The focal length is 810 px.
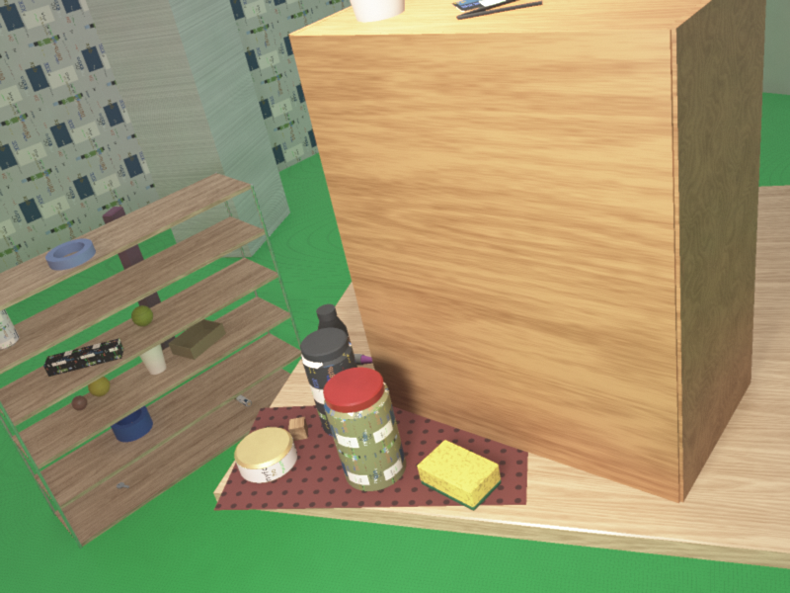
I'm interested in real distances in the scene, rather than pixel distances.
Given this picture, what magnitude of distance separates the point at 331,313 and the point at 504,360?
32.2cm

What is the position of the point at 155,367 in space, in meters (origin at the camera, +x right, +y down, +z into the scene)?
(-0.658, 0.194, 2.223)

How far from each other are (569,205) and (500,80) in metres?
0.145

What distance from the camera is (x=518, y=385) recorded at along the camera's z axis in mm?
1024

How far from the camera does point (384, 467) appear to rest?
41.44 inches

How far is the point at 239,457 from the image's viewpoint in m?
1.134

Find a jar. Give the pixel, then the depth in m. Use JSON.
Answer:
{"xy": [364, 429], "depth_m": 1.014}

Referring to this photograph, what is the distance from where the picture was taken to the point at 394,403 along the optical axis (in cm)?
121.5

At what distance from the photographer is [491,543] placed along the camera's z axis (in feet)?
6.165

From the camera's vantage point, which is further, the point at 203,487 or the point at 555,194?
the point at 203,487

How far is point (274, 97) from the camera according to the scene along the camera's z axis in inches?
161.06

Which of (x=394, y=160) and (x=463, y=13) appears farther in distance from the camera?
(x=394, y=160)

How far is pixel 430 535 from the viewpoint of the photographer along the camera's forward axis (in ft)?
6.348

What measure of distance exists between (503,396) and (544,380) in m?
0.082

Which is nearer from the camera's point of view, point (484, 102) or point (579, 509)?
point (484, 102)

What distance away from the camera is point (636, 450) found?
0.956 metres

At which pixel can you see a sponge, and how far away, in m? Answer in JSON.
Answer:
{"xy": [459, 474], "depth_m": 1.022}

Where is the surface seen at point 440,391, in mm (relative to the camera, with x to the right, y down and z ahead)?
(64, 133, 1129)

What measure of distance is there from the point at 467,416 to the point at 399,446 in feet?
0.371
